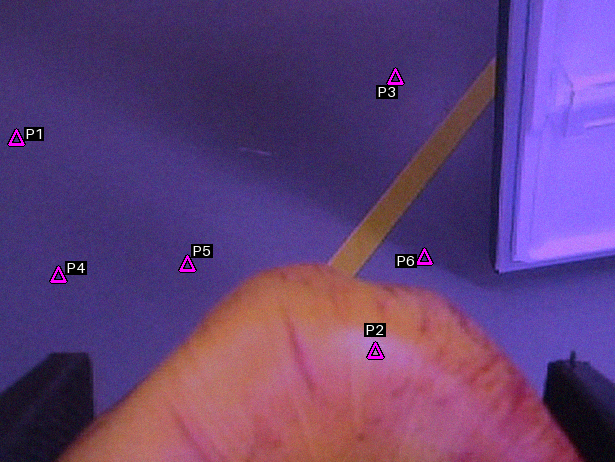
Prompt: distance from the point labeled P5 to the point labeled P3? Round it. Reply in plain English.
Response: The point labeled P5 and the point labeled P3 sit about 0.6m from each other.

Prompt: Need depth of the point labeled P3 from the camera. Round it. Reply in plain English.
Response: From where the picture was taken, the point labeled P3 is about 1.6m away.

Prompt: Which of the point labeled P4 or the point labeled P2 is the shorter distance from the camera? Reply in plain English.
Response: Comparing how far the point labeled P4 and the point labeled P2 are from the camera, the nearer is the point labeled P2.

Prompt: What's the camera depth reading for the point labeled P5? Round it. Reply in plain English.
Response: From the lens, the point labeled P5 is about 1.4m away.

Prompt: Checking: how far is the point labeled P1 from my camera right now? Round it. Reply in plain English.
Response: The point labeled P1 appears at a camera distance of 1.7m.

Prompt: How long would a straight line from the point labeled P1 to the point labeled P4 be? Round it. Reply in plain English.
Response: The straight-line distance between the point labeled P1 and the point labeled P4 is 0.4m.

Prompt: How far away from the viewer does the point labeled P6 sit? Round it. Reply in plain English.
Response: In this image, the depth of the point labeled P6 is roughly 1.3m.

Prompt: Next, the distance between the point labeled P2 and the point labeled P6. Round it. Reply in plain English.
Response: The real-world distance between the point labeled P2 and the point labeled P6 is approximately 1.3m.

